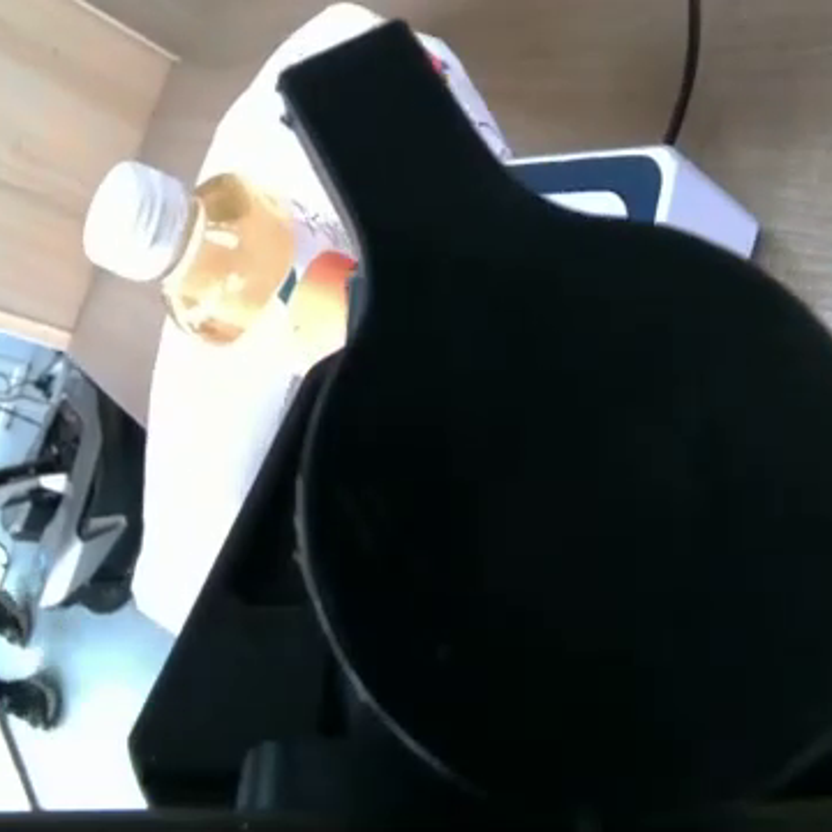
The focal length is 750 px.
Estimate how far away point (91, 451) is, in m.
1.923
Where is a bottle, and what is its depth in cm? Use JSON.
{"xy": [220, 241], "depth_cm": 28.2}
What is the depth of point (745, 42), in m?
0.331
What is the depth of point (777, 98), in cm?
31.4
